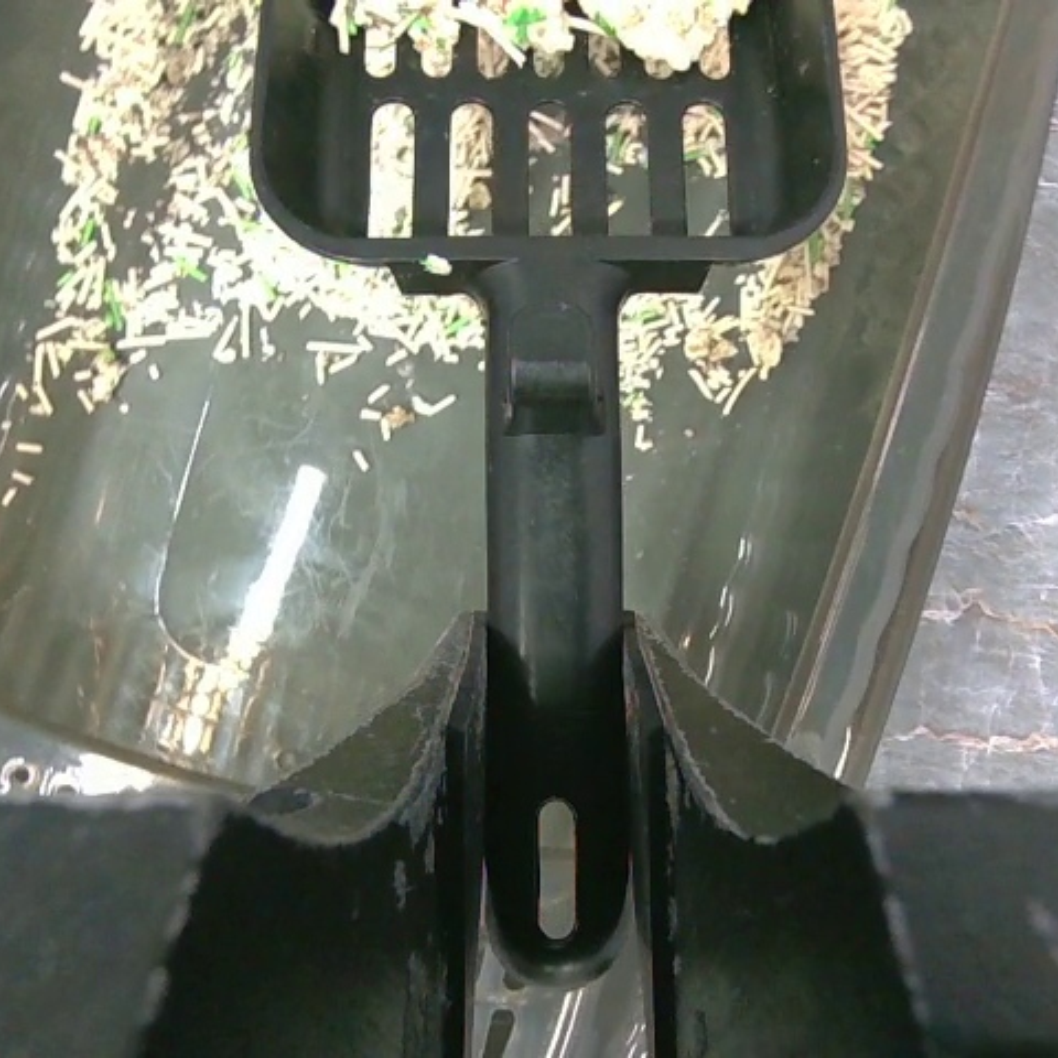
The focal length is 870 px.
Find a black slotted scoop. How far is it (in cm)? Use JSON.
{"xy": [552, 292], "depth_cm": 13.9}
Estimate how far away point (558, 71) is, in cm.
16.9
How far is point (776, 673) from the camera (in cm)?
23.9
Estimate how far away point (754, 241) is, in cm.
14.5
